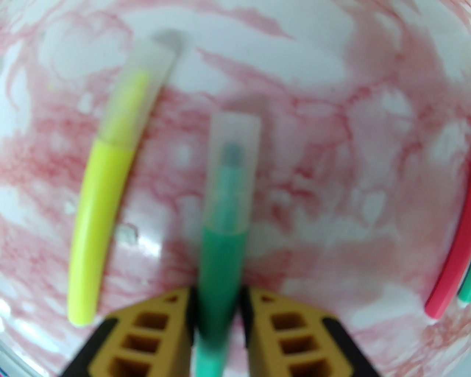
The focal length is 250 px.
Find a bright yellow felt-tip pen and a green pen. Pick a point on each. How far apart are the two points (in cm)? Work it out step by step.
Bright yellow felt-tip pen: at (146, 70), depth ≈ 7.5 cm
Green pen: at (234, 136), depth ≈ 7.6 cm
Difference in the image plane ≈ 3.8 cm
Depth difference = 7.6 - 7.5 = 0.1 cm
Straight-line distance = sqrt(difference in the image plane^2 + depth difference^2) = sqrt(3.8^2 + 0.1^2) = 3.8 cm
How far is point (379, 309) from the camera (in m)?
0.09
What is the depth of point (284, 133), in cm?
7.9
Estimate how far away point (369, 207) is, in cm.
8.1
